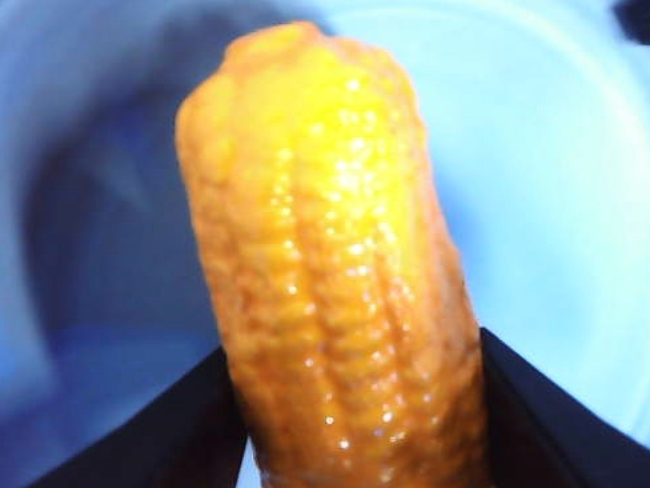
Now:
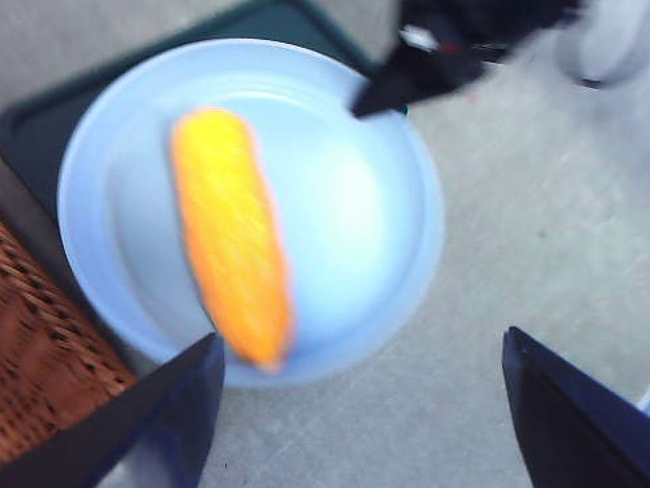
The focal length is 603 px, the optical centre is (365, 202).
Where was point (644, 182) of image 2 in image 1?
out of view
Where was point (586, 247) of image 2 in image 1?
out of view
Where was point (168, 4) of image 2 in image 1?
out of view
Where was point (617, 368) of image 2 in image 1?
out of view
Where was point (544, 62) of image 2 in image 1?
out of view
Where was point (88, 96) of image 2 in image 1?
out of view
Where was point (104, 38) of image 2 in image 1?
out of view
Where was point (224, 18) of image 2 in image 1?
out of view
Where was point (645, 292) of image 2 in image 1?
out of view
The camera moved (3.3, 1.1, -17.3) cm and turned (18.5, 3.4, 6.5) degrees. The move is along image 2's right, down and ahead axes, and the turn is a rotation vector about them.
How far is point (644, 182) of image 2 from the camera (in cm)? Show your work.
In image 1: out of view, so can't triangulate
Depth: about 54.2 cm
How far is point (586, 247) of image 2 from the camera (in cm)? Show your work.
In image 1: out of view, so can't triangulate
Depth: about 49.1 cm
